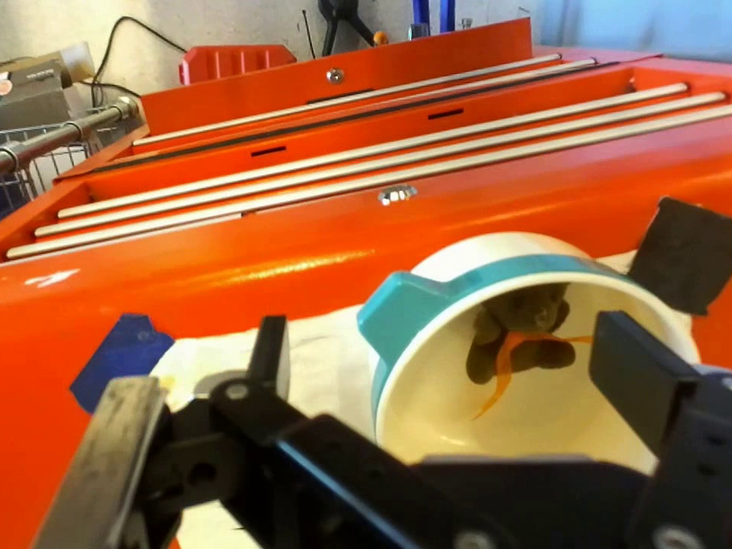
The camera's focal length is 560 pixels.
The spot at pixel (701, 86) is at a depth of 445 millimetres.
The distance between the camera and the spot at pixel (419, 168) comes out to 344 millimetres.
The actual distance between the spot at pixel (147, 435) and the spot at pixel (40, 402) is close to 208 millimetres.
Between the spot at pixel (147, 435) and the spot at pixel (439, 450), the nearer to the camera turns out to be the spot at pixel (147, 435).
